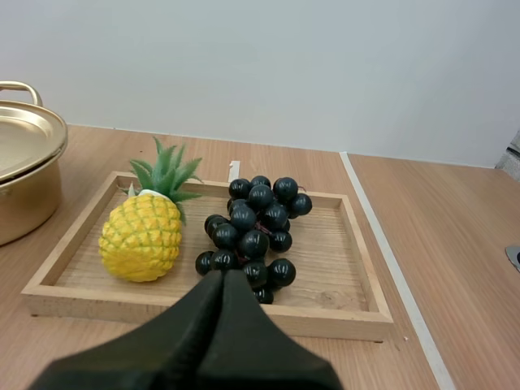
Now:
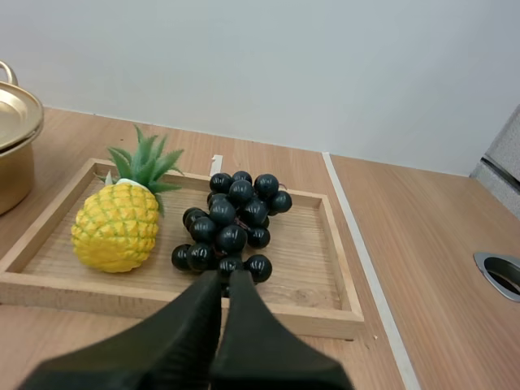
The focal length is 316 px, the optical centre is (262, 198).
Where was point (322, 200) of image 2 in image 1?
[342, 200]
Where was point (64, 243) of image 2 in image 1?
[92, 255]
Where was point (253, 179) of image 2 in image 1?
[272, 183]
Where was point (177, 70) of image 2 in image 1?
[191, 80]
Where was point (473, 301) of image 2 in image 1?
[508, 298]
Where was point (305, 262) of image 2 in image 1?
[328, 263]
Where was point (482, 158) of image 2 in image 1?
[508, 148]
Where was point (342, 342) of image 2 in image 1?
[371, 344]
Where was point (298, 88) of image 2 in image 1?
[312, 89]
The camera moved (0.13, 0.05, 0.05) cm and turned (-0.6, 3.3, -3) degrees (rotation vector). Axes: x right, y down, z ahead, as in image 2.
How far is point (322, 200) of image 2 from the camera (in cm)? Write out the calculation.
In image 1: (342, 200)
Lens distortion: small
With the camera's turn undone = (342, 200) rotated by (0.6, -3.3, 3) degrees = (323, 200)
Shift in x = 323 - 322 = 1 px, too small to triangulate
Estimated depth ≈ 35.0 cm
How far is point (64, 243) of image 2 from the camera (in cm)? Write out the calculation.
In image 1: (92, 255)
Lens distortion: small
With the camera's turn undone = (92, 255) rotated by (0.6, -3.3, 3) degrees = (65, 244)
Shift in x = 65 - 64 = 1 px, too small to triangulate
Estimated depth ≈ 25.5 cm
